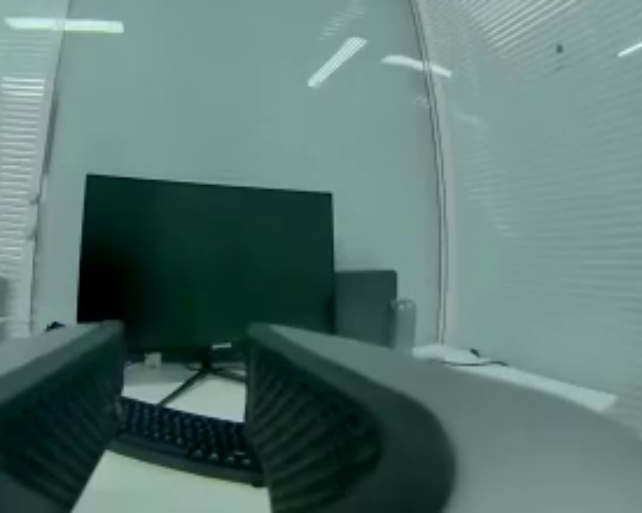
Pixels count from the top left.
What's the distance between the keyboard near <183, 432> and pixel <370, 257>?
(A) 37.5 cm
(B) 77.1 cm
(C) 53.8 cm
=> (B)
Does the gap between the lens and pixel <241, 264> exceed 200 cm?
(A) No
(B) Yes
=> (A)
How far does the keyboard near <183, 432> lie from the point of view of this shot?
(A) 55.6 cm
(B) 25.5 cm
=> (A)
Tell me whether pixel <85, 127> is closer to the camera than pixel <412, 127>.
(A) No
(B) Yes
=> (B)
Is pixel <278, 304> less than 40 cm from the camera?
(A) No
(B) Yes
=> (A)
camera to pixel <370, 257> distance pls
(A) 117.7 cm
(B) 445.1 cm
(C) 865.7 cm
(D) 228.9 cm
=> (A)
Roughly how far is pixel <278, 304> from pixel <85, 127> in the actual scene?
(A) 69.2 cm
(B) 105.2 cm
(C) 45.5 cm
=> (A)
